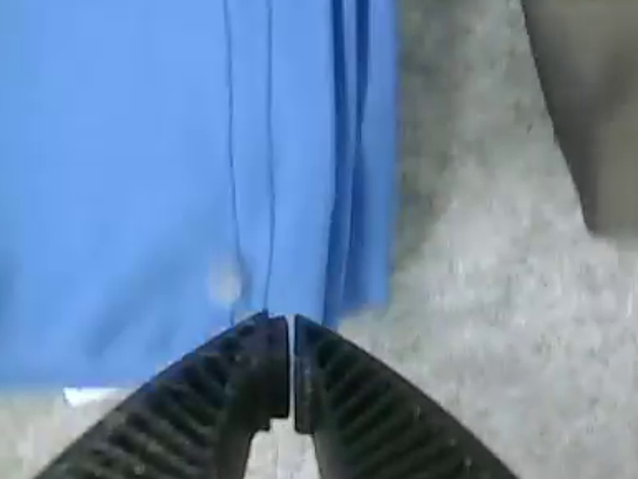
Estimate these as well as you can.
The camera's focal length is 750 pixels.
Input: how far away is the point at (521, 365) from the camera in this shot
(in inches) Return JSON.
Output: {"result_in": 6.8}
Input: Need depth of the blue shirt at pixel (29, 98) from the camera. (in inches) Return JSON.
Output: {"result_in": 6.0}
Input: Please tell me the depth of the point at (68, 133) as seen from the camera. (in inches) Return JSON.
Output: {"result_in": 6.0}
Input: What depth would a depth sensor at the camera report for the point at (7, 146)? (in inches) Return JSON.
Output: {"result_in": 6.1}
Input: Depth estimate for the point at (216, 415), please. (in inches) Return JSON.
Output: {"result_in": 4.2}
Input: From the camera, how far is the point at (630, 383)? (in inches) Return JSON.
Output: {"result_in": 6.8}
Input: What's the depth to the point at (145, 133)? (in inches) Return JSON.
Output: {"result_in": 5.9}
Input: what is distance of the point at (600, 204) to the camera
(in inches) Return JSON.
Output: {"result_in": 5.3}
